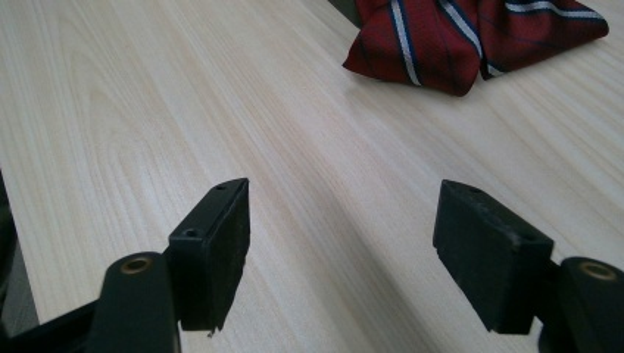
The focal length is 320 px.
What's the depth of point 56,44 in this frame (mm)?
226 mm
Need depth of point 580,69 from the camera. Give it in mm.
170 mm
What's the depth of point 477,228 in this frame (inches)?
3.1 in
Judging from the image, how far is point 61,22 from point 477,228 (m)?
0.301 m
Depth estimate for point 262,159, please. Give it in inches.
6.8 in
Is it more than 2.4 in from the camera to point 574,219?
Yes
